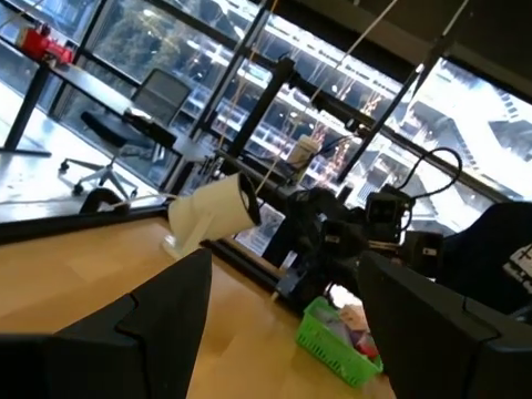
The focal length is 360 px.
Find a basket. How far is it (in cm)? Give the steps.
Position in the image: (351, 365)
Endpoints: (304, 313), (369, 378)
Apparent span = sqrt((369 - 304)^2 + (378 - 313)^2) = 92 px
Physical span: about 14.4 cm
Depth = focal length * physical span / apparent span = 360 * 14.4 / 92 = 56.3 cm
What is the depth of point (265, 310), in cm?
67.7
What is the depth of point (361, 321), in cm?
59.5
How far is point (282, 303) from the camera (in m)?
0.749
